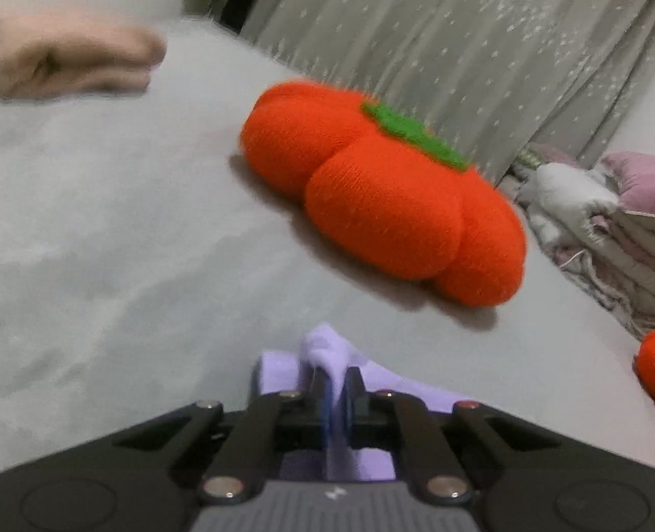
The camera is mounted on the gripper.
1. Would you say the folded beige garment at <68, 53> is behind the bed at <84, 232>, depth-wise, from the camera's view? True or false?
True.
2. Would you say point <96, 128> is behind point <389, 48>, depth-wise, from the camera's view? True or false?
False.
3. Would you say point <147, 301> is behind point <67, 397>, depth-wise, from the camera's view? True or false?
True.
